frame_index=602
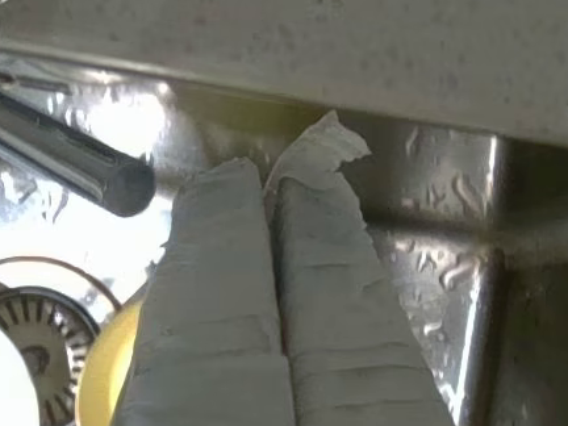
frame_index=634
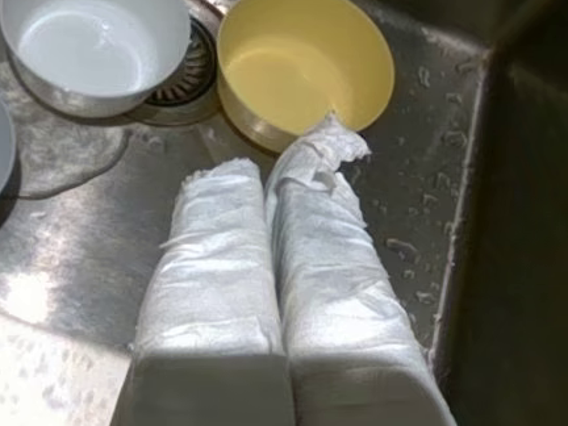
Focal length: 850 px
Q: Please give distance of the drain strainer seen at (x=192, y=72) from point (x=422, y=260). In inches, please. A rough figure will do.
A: 8
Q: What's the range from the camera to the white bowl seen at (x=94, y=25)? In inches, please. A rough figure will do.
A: 22
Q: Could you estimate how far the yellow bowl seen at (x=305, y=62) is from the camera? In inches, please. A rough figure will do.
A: 23
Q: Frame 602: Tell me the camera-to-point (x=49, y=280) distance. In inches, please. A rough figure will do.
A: 17
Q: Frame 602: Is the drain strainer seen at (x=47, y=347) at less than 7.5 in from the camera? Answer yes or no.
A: No
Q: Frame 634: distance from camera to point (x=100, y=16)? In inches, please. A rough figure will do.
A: 22
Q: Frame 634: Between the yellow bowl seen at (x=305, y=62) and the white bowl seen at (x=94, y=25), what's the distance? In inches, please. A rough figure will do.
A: 6
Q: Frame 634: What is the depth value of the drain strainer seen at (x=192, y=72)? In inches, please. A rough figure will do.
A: 23
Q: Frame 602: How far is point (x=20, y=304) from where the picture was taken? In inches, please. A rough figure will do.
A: 17
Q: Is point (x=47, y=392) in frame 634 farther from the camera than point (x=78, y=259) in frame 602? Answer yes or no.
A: No
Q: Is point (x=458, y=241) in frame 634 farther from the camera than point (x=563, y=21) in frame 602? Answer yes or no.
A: Yes
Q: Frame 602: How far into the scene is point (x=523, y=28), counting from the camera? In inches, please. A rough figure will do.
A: 10
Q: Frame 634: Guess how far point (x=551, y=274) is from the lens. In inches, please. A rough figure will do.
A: 19
